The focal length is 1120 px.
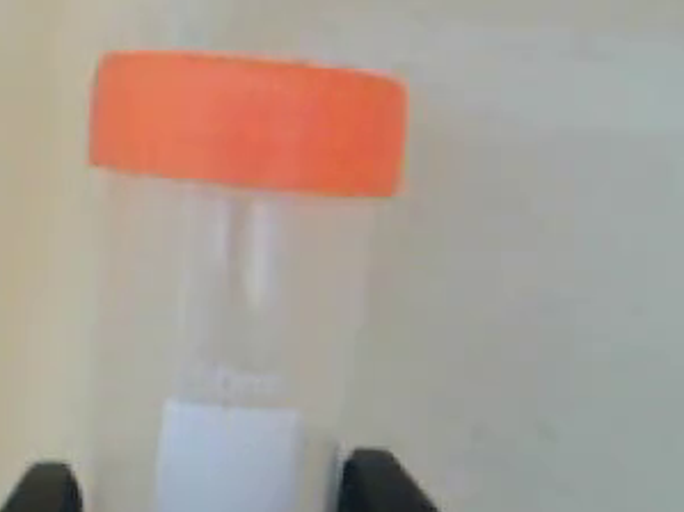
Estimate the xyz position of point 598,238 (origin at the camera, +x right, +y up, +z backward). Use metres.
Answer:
(0.033, 0.002, -0.155)

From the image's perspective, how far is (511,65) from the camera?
6.13 inches

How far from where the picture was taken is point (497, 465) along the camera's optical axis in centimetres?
15.7

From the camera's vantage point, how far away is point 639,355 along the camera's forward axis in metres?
0.154

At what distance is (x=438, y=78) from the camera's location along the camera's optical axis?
0.156 m

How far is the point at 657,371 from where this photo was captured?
0.506 ft

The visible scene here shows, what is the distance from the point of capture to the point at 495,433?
0.516ft

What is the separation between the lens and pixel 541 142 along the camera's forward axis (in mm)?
156

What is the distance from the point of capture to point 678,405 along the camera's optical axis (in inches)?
6.05

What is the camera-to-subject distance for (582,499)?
0.155 m
